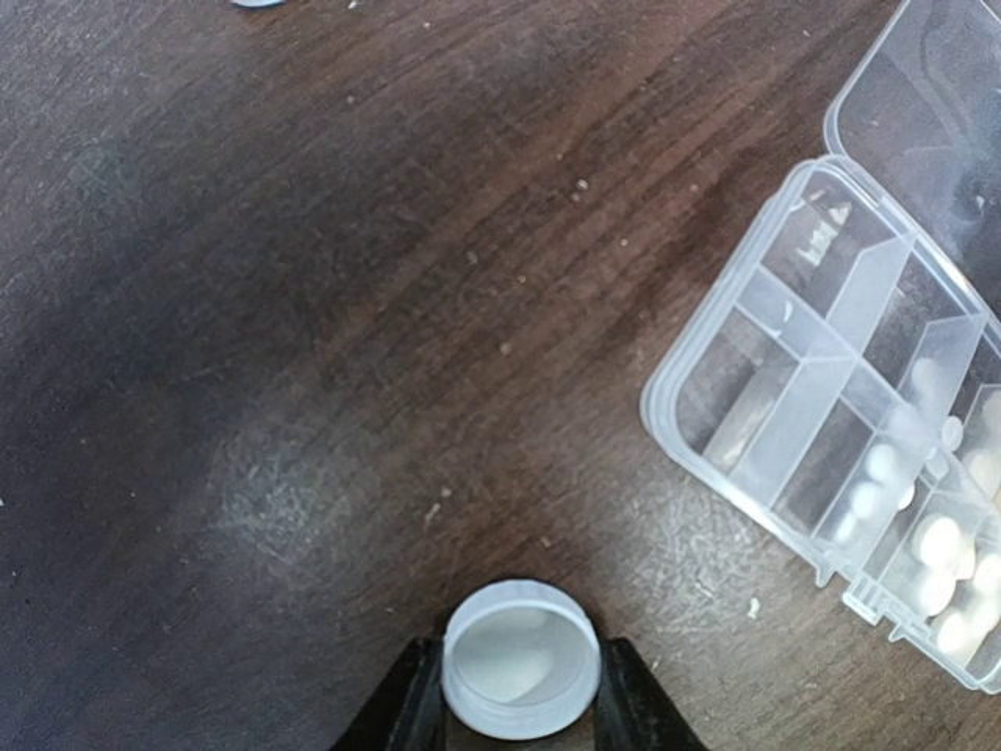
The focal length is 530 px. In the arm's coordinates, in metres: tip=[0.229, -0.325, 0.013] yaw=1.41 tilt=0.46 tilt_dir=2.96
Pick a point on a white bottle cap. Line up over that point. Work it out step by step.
White bottle cap: pixel (523, 653)
Spot straight below the gripper: (520, 663)
Gap right in the picture: about 0.001 m
Gap up in the picture: about 0.003 m
Picture right, in the arm's axes = (cos(yaw), sin(yaw)) = (cos(1.41), sin(1.41)) = (0.160, 0.987)
Picture up, in the arm's axes = (-sin(yaw), cos(yaw)) = (-0.987, 0.160)
Move = gap right * picture right + gap up * picture up = 0.001 * (0.160, 0.987) + 0.003 * (-0.987, 0.160) = (-0.003, 0.001) m
Goal = tip + move = (0.229, -0.325) + (-0.003, 0.001) = (0.226, -0.324) m
Length of the move = sqrt((-0.003)^2 + 0.001^2) = 0.003 m
Lined up already (within 0.02 m)? 0.003 < 0.02, so yes
